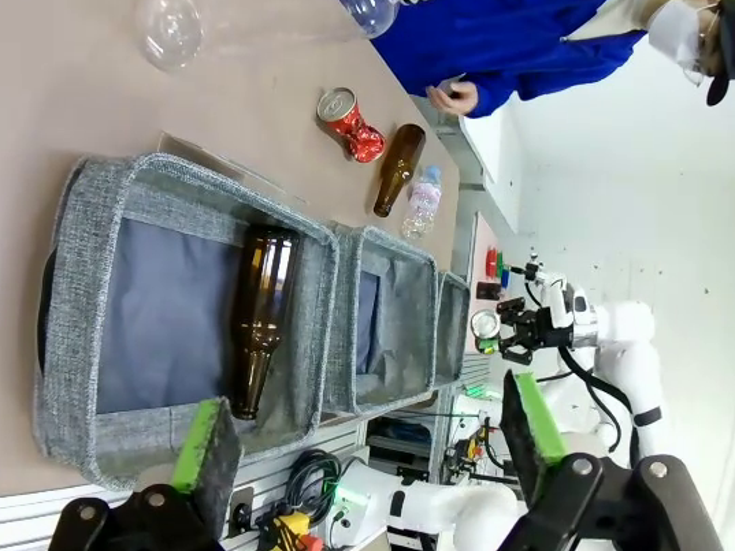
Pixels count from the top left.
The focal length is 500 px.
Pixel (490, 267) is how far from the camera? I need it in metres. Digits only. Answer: 2.46
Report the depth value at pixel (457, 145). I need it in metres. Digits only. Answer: 1.59
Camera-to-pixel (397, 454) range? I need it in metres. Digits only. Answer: 2.29
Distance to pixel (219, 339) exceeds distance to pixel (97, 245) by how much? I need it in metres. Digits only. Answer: 0.20
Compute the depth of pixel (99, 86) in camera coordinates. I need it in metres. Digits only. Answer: 0.31
